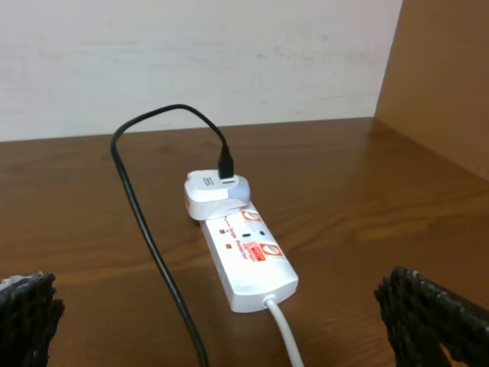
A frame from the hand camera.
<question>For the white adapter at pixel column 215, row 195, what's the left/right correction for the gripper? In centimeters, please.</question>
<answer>right: 0.3 cm</answer>
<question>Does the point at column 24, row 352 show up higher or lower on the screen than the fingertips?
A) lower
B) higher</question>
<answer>A</answer>
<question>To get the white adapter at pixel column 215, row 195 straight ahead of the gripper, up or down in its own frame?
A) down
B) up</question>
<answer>A</answer>
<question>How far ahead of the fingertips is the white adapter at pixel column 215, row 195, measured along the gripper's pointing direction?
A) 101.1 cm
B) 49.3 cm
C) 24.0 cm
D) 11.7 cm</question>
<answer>C</answer>
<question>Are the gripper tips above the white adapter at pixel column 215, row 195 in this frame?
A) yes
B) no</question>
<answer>B</answer>
